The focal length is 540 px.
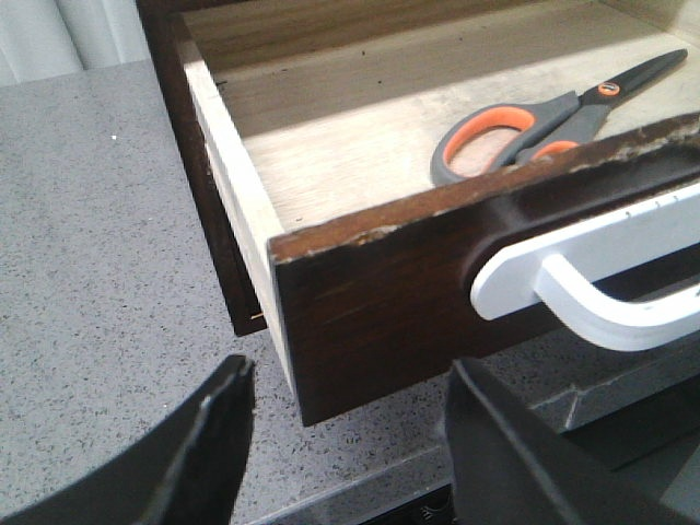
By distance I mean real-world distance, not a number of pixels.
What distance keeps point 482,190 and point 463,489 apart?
71 millimetres

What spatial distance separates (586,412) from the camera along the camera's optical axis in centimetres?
31.3

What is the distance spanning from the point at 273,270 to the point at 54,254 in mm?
364

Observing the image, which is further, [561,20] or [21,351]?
[561,20]

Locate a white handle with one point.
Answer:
(591, 273)

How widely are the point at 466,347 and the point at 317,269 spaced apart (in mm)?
73

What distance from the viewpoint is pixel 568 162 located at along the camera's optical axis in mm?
145

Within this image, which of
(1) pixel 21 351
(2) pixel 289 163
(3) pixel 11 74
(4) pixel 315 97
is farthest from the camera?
(3) pixel 11 74

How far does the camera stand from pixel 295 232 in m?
0.128

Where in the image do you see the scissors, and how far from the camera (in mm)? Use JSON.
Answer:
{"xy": [547, 115], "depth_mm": 284}

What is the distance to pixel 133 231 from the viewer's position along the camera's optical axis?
17.18 inches

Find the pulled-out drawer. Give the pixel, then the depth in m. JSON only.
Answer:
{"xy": [360, 294], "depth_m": 0.140}

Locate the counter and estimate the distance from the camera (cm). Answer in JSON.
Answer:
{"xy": [98, 253], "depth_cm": 41.8}

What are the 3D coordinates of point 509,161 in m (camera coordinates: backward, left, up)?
(-0.270, -0.079, 0.040)

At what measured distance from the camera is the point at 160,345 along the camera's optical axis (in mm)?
347

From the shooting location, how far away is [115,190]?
48.1cm

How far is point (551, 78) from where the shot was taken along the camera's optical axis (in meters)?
0.331

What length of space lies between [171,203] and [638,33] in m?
0.375

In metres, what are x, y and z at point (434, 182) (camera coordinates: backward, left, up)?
(-0.268, -0.042, 0.029)

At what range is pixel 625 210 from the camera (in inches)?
6.23

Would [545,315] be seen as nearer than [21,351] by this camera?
Yes
